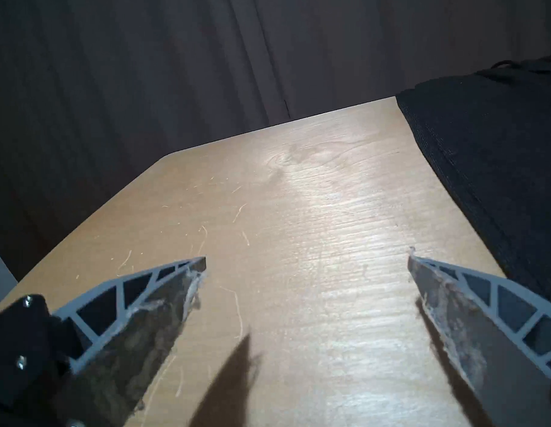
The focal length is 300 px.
The camera is separated from the surface at (208, 268) by 0.207 m.
Comparing the surface at (548, 138) and the surface at (505, 121), the smaller distance from the camera belongs to the surface at (548, 138).
From the lens, the surface at (373, 99) is about 1.050 m away.
Comparing the surface at (242, 30) with the surface at (544, 110), the nearer to the camera is the surface at (544, 110).
The camera sees the surface at (449, 49) at a depth of 0.900 m.
Measured point to point, the surface at (208, 268) and the surface at (548, 138) are 0.282 m apart.
